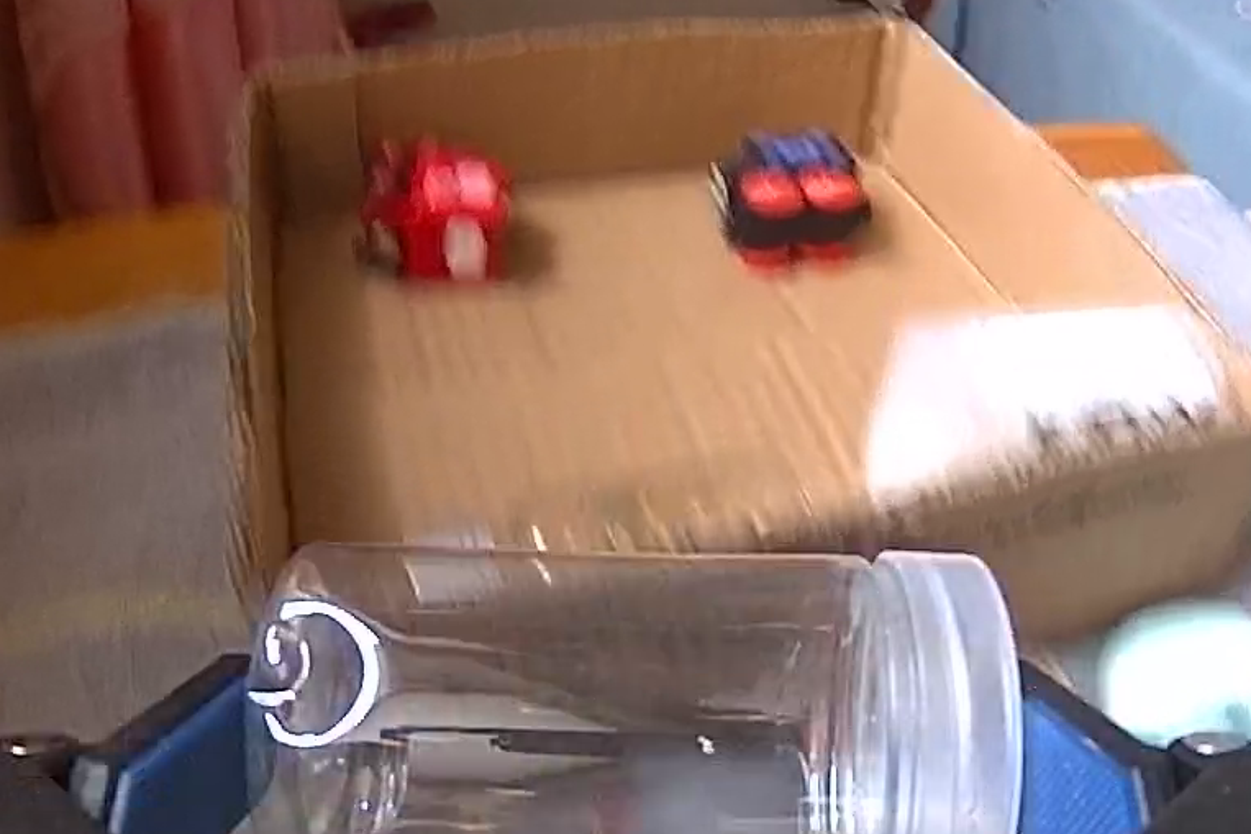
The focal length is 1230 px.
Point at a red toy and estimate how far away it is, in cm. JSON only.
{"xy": [438, 203], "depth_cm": 39.3}
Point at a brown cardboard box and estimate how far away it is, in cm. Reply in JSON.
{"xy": [646, 389], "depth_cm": 36.7}
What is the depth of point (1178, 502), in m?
0.280
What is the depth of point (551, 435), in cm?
34.8
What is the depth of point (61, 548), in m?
0.320
